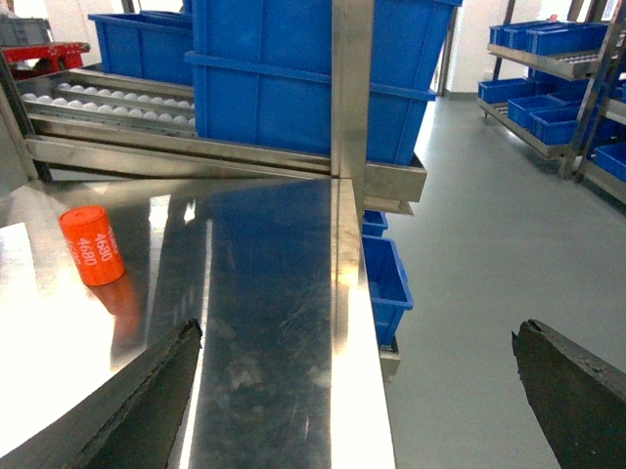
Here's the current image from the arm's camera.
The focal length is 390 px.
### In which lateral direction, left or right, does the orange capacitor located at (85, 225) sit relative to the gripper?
left

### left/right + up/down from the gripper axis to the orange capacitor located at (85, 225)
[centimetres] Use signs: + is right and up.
[-26.8, -12.5]

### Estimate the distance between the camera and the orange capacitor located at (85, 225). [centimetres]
42.3

